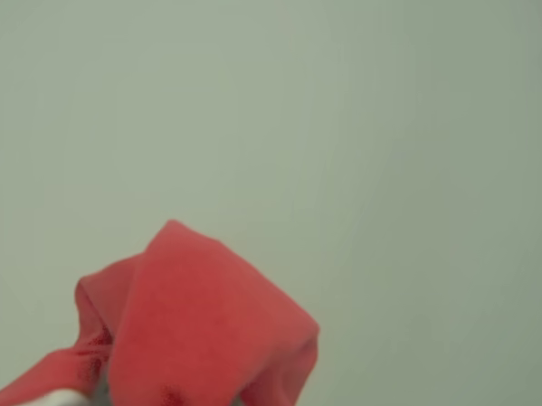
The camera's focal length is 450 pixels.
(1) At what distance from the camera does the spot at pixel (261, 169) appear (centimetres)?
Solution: About 64.8 centimetres
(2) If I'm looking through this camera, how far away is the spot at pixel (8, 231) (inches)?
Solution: About 21.0 inches
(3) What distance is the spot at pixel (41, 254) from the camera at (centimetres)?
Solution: About 55.6 centimetres
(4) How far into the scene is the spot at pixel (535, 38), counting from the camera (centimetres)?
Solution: About 70.4 centimetres
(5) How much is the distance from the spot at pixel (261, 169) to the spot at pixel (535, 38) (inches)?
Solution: About 15.3 inches
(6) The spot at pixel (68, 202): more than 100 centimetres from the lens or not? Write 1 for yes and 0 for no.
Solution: 0
